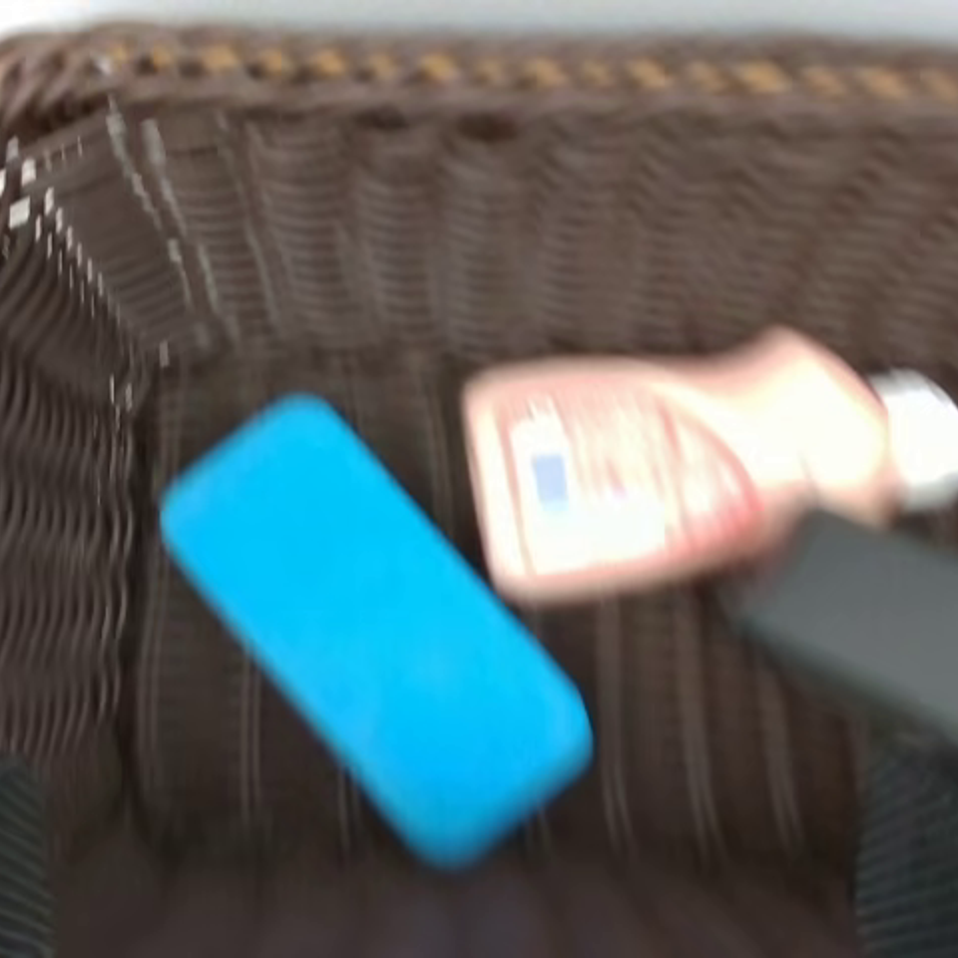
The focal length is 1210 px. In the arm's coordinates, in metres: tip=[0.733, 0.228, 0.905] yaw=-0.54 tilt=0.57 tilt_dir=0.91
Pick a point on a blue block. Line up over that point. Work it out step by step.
Blue block: pixel (372, 629)
Going straight down, the gripper lands at: (384, 732)
Gap right in the image ~ -0.003 m
Gap up in the image ~ 0.022 m
Image right, in the arm's axes = (cos(yaw), sin(yaw)) = (cos(-0.54), sin(-0.54)) = (0.858, -0.514)
Image up, in the arm's axes = (-sin(yaw), cos(yaw)) = (0.514, 0.858)
Move = gap right * image right + gap up * image up = -0.003 * (0.858, -0.514) + 0.022 * (0.514, 0.858) = (0.009, 0.020) m
Target = tip + move = (0.733, 0.228) + (0.009, 0.020) = (0.742, 0.248) m
Distance to move = sqrt(0.009**2 + 0.020**2) = 0.022 m
Lined up before the move (within 0.02 m)? 0.022 >= 0.02, so no
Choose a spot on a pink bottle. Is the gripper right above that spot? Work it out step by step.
Pink bottle: pixel (669, 470)
Going straight down, the gripper lands at: (384, 732)
Gap right in the image ~ 0.064 m
Gap up in the image ~ 0.057 m
Image right, in the arm's axes = (cos(yaw), sin(yaw)) = (cos(-0.54), sin(-0.54)) = (0.858, -0.514)
Image up, in the arm's axes = (-sin(yaw), cos(yaw)) = (0.514, 0.858)
Move = gap right * image right + gap up * image up = 0.064 * (0.858, -0.514) + 0.057 * (0.514, 0.858) = (0.084, 0.016) m
Target = tip + move = (0.733, 0.228) + (0.084, 0.016) = (0.817, 0.244) m
Distance to move = sqrt(0.084**2 + 0.016**2) = 0.086 m
Lined up (within 0.02 m)? 0.086 >= 0.02, so no
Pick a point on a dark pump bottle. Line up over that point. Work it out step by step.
Dark pump bottle: pixel (909, 621)
Going straight down, the gripper lands at: (384, 732)
Gap right in the image ~ 0.097 m
Gap up in the image ~ 0.021 m
Image right, in the arm's axes = (cos(yaw), sin(yaw)) = (cos(-0.54), sin(-0.54)) = (0.858, -0.514)
Image up, in the arm's axes = (-sin(yaw), cos(yaw)) = (0.514, 0.858)
Move = gap right * image right + gap up * image up = 0.097 * (0.858, -0.514) + 0.021 * (0.514, 0.858) = (0.094, -0.032) m
Target = tip + move = (0.733, 0.228) + (0.094, -0.032) = (0.827, 0.196) m
Distance to move = sqrt(0.094**2 + (-0.032)**2) = 0.099 m
Lined up before the move (within 0.02 m)? 0.099 >= 0.02, so no
